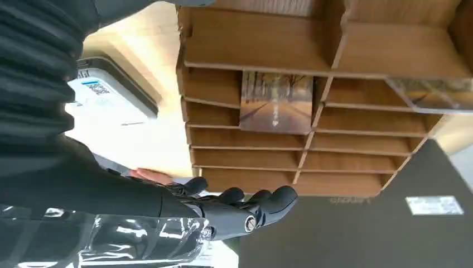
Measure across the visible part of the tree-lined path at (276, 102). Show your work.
Real span ≈ 5.4 cm
Endpoints: (241, 100), (312, 105)
Span in the image = √((312 - 241)² + (105 - 100)²) = 71 px
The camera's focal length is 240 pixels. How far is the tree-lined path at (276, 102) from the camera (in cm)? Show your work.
Depth = focal length × real span / span in the image = 240 × 5.4 / 71 = 18.3 cm
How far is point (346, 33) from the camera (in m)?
0.145
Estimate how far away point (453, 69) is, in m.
0.166
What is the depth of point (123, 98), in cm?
29.1
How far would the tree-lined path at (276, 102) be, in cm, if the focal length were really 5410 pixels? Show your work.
Depth = focal length × real span / span in the image = 5410 × 5.4 / 71 = 411.5 cm
